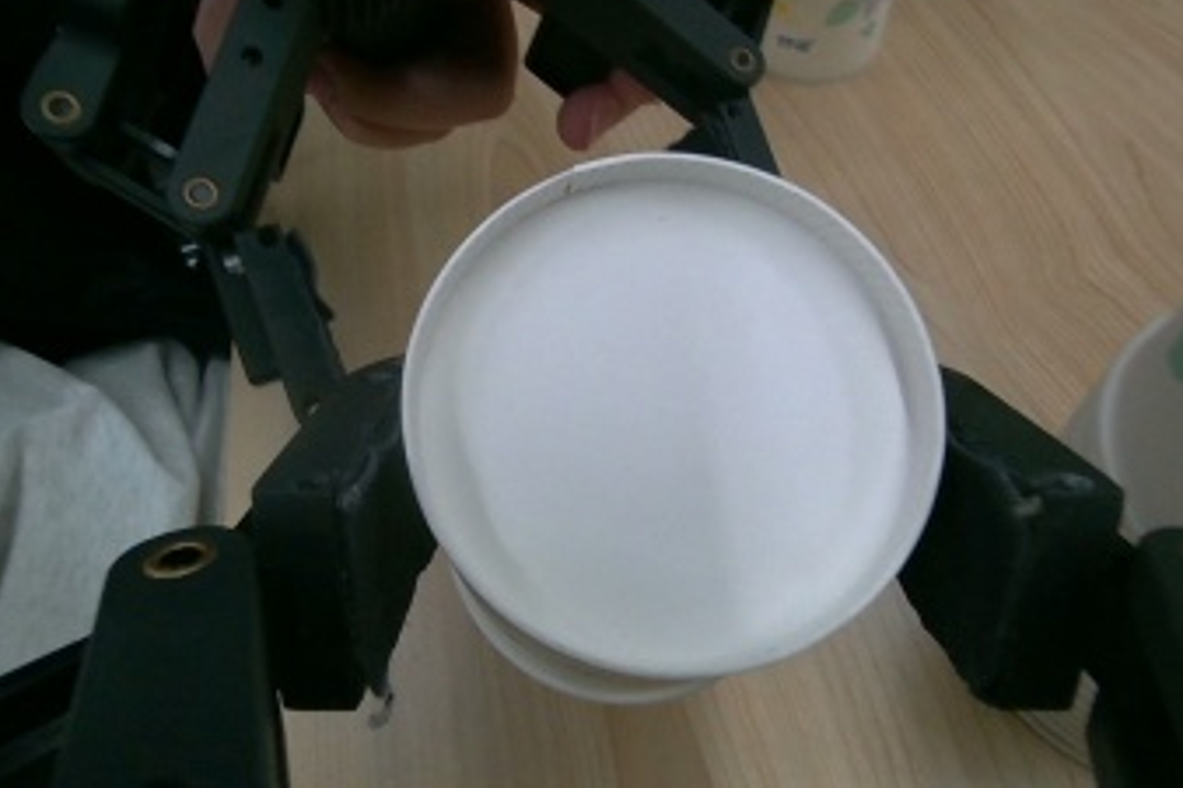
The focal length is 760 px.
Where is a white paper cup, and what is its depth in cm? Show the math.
Location: (673, 397)
Edges: (586, 166), (758, 662)
Apparent size = √((758 - 586)² + (662 - 166)²) = 525 px
Physical size ≈ 5.0 cm
Depth = focal length × physical size / apparent size = 760 × 5.0 / 525 = 7.2 cm
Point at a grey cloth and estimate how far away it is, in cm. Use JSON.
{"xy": [29, 464], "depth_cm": 25.0}
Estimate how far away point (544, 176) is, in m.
0.326
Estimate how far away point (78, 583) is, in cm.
23.2
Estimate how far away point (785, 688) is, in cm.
20.0
